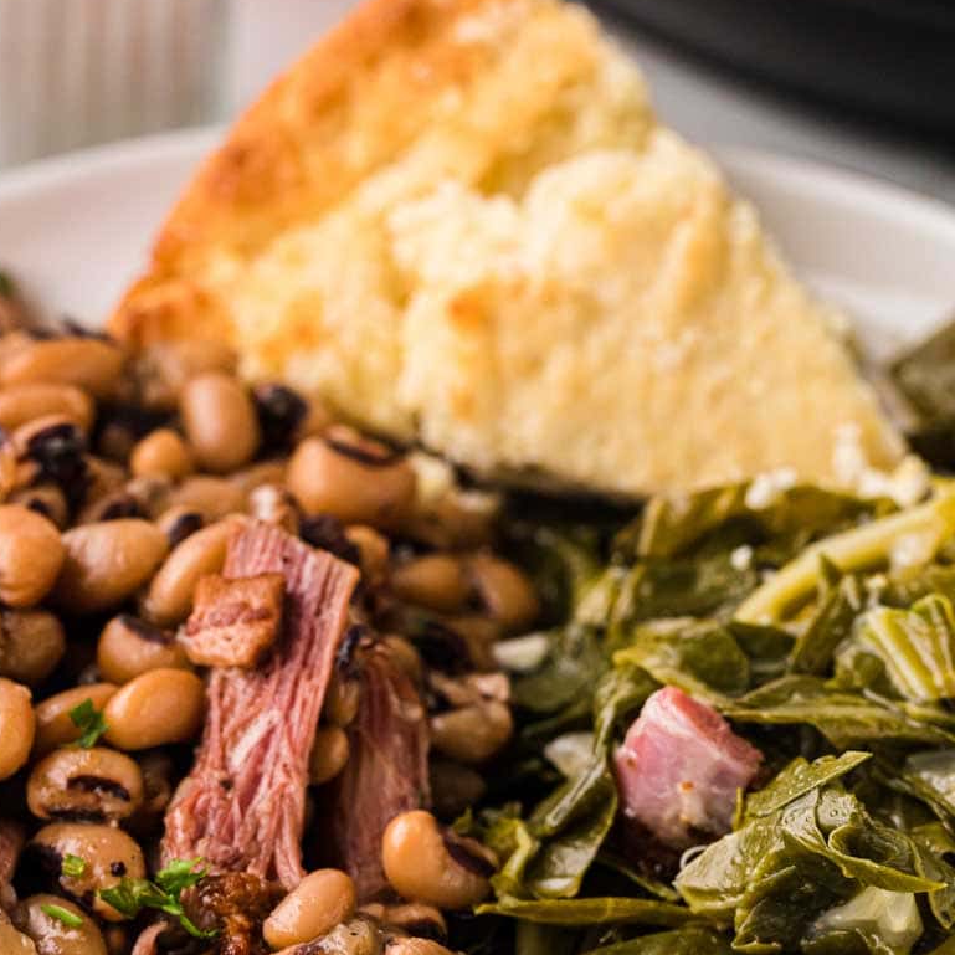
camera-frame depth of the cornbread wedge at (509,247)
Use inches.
about 21.1 inches
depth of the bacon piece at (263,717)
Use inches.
about 18.5 inches
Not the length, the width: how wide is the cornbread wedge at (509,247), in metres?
about 0.059 metres
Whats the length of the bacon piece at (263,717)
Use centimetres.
about 3.9 centimetres
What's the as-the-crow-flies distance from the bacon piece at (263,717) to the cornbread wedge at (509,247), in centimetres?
about 9.4 centimetres
